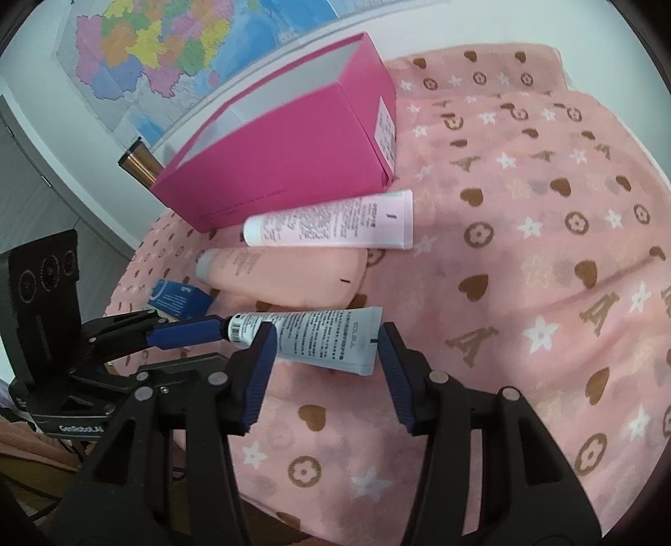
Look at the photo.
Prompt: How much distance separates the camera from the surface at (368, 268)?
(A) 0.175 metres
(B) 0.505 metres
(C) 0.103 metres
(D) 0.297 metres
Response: A

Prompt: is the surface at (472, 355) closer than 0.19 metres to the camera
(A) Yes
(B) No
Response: A

